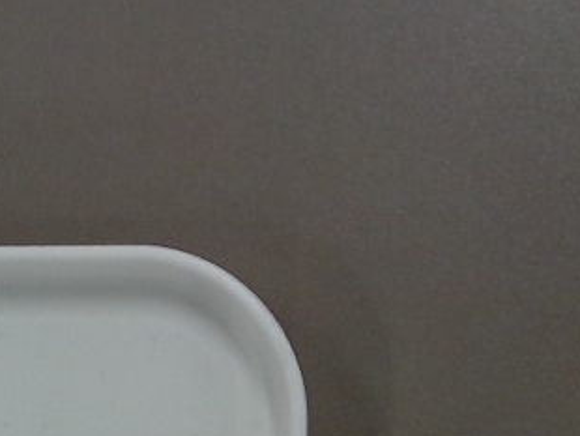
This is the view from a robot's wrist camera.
Input: What's the depth to the spot at 141,292?
[A] 7.0 inches [B] 2.7 inches [C] 4.4 inches
Output: A
Input: Compute the depth of the spot at 470,397 in camera coordinates.
[A] 7.1 inches [B] 4.7 inches [C] 2.0 inches [D] 3.1 inches
Output: A
Input: How far away does the spot at 38,264 sit from the point where this was shot?
[A] 11.2 inches [B] 6.9 inches
Output: B
Input: How far does the spot at 156,21 lie from the point of view of this shot?
[A] 7.6 inches [B] 11.0 inches
Output: A
Input: what depth is the spot at 15,397 at
[A] 10.2 inches [B] 15.0 inches [C] 7.0 inches [D] 4.8 inches
Output: C
Input: what depth is the spot at 227,339 at
[A] 2.4 inches [B] 1.4 inches [C] 7.0 inches [D] 4.1 inches
Output: C
